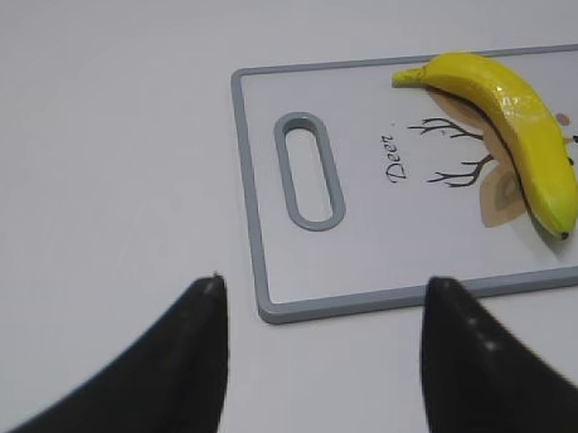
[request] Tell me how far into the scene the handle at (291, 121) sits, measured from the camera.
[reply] 475 mm
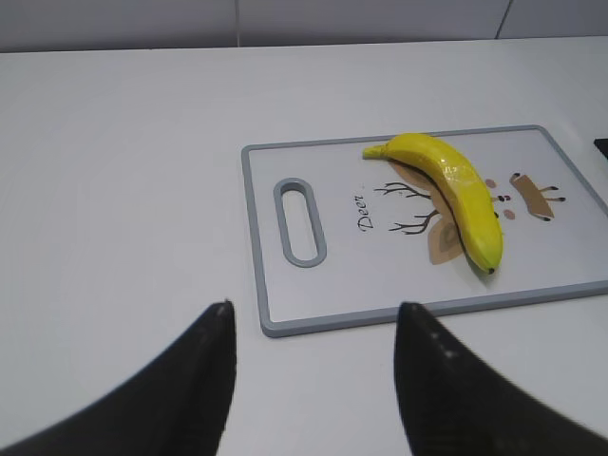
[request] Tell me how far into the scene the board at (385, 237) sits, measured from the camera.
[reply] 435 mm
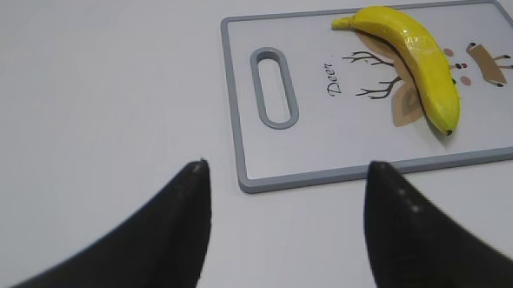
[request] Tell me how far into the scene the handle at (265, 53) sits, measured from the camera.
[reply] 477 mm
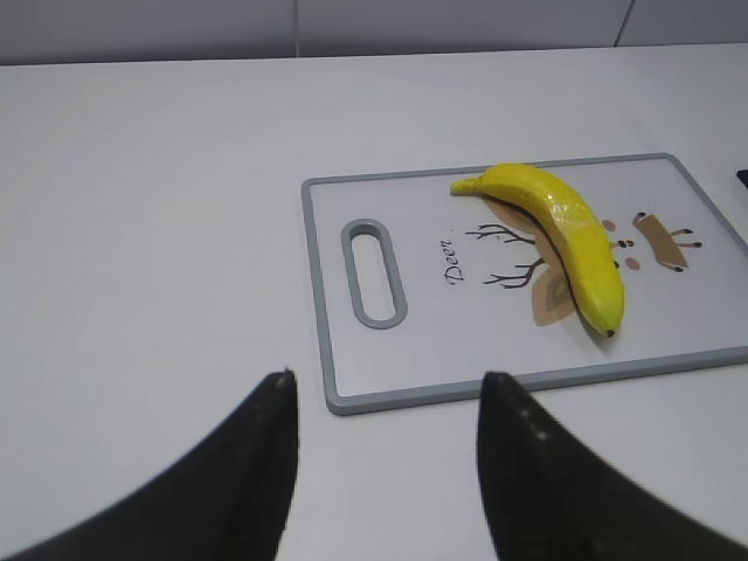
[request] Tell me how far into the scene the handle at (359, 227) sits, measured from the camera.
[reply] 476 mm
